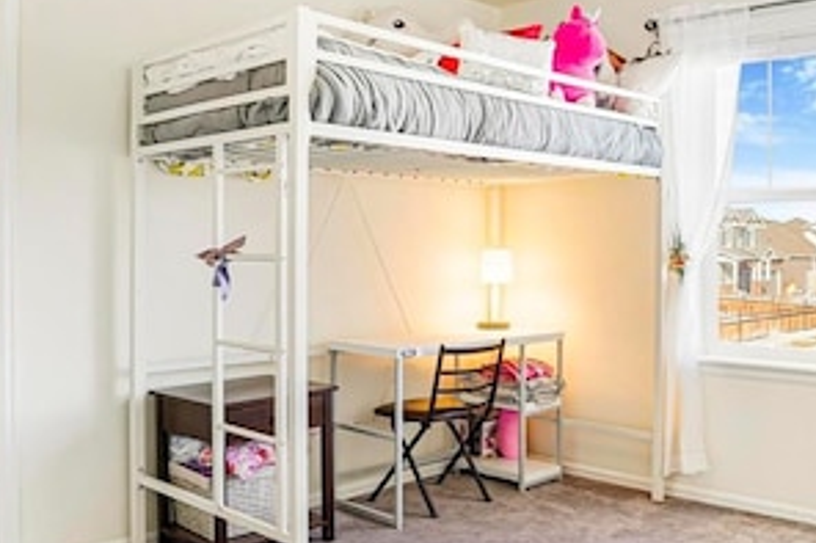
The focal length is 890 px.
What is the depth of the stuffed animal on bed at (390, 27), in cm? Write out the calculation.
Endpoints: (359, 15), (430, 33)
True size: about 33.9 cm
Apparent size = sqrt((430 - 359)^2 + (33 - 15)^2) = 73 px
Depth = focal length * true size / apparent size = 890 * 33.9 / 73 = 413.3 cm
